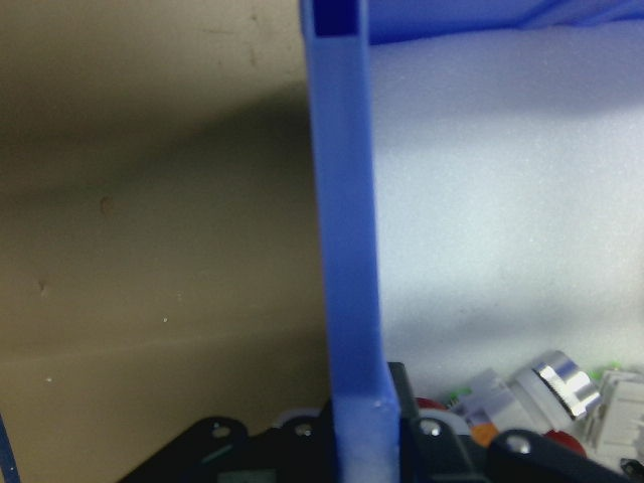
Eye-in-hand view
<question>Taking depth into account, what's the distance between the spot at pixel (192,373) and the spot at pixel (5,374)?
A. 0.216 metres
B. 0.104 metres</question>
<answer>B.</answer>
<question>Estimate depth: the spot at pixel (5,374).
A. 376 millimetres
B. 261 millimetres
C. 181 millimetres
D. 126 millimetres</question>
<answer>B.</answer>
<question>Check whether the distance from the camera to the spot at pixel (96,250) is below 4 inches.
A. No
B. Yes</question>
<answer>A.</answer>
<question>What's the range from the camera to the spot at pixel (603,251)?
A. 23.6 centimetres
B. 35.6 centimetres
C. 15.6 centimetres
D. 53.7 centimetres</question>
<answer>A.</answer>
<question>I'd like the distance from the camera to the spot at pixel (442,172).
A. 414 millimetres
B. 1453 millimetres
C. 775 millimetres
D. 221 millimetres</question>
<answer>D.</answer>
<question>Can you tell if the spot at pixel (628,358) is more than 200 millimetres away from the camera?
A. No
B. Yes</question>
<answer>B.</answer>
